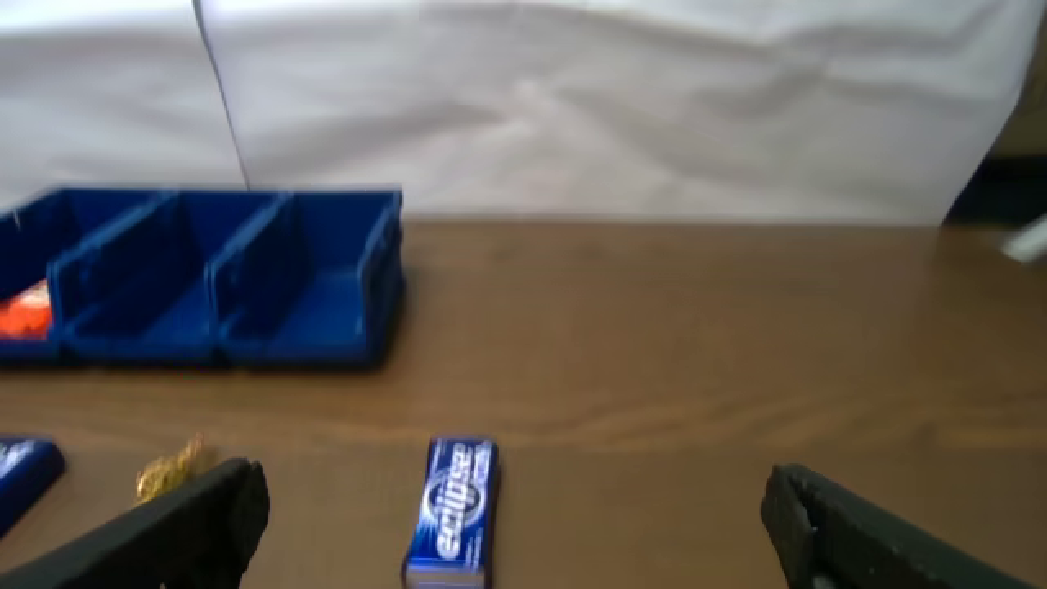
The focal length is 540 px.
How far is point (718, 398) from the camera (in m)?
0.359
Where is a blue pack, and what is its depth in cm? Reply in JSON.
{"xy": [449, 553], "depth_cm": 23.5}
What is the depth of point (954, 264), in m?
0.540
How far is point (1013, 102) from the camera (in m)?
0.544
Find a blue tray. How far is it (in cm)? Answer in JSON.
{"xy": [306, 272], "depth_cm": 46.8}
